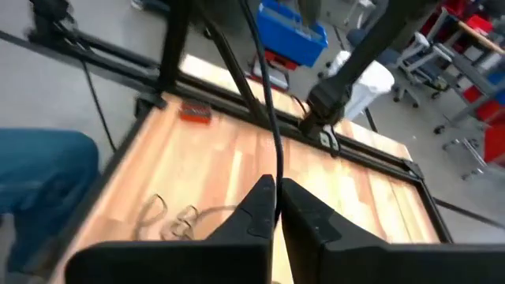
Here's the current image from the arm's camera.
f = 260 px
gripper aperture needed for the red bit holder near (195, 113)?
6.4 cm
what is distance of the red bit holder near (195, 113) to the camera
54.4 cm
